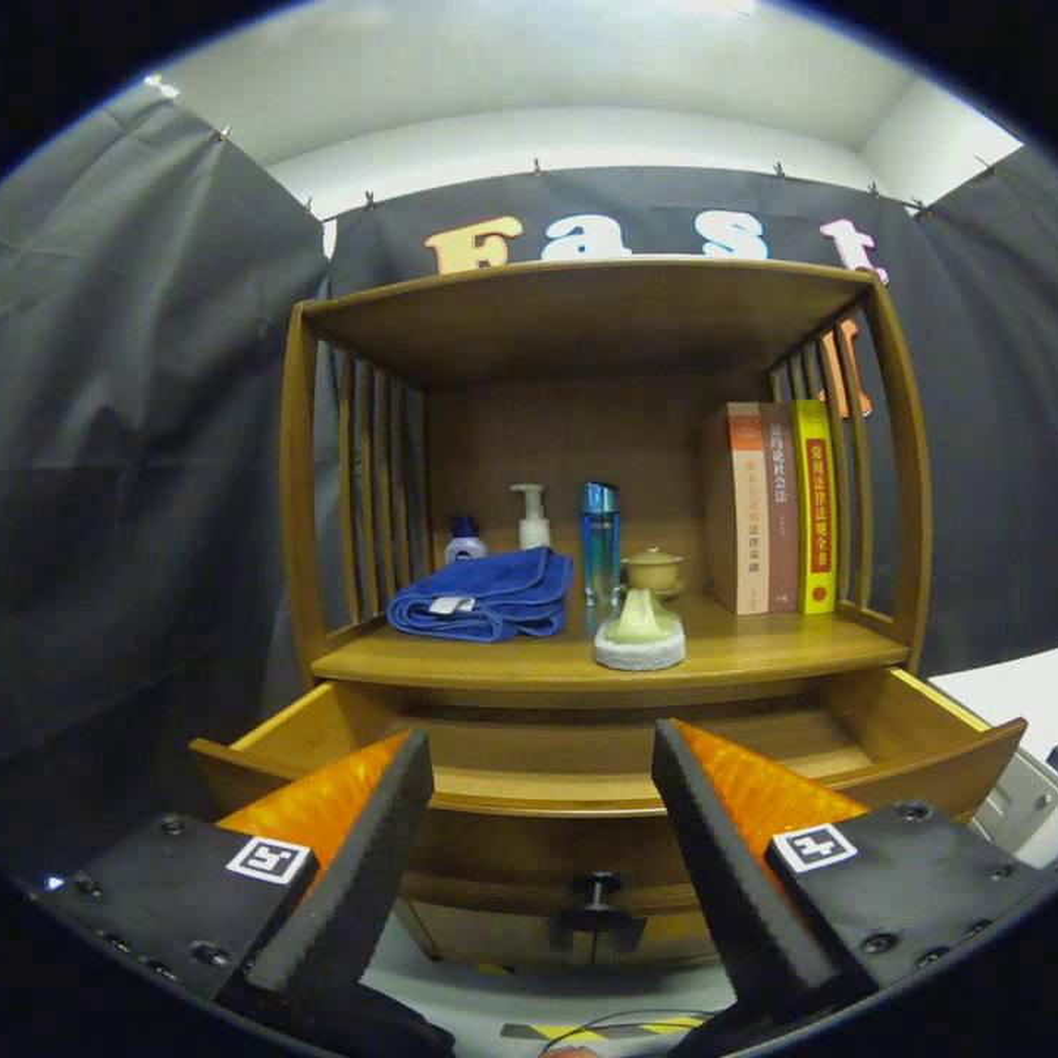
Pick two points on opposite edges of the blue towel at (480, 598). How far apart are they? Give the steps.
Actual size ≈ 20.0 cm
Opposite edges: (389, 608), (567, 589)
Size in the image = sqrt((567 - 389)^2 + (608 - 589)^2) = 179 px
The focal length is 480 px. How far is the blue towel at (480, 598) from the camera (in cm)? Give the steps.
Depth = focal length * actual size / size in the image = 480 * 20.0 / 179 = 53.6 cm
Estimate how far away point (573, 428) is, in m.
0.733
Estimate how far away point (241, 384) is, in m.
0.869
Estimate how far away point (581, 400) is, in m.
0.728
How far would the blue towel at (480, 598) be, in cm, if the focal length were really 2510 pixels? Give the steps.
Depth = focal length * actual size / size in the image = 2510 * 20.0 / 179 = 280.4 cm
